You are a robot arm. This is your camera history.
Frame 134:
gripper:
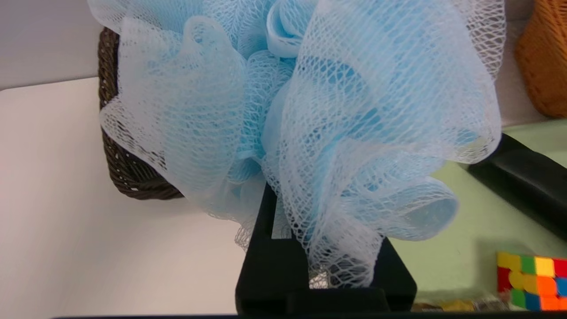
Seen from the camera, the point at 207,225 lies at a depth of 35.9 centimeters.
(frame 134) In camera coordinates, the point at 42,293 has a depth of 33.9 centimeters.
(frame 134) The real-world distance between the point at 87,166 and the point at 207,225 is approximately 18.2 centimeters.
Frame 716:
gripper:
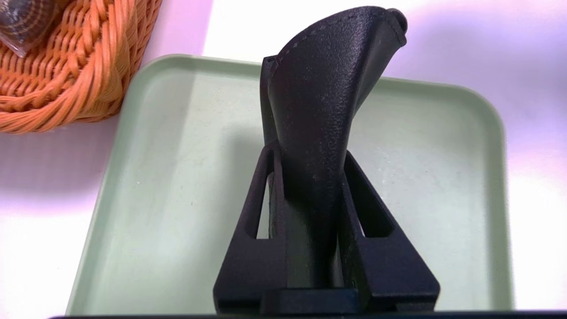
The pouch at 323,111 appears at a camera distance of 9.8 centimeters.
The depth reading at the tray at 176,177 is 20.2 centimeters.
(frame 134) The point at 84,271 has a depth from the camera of 34.5 centimeters.
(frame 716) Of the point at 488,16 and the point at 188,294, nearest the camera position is the point at 188,294.
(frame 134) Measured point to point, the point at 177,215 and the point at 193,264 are 6.4 centimeters apart.
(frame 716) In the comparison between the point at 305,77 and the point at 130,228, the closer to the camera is the point at 305,77.
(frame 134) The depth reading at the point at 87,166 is 37.8 centimeters.
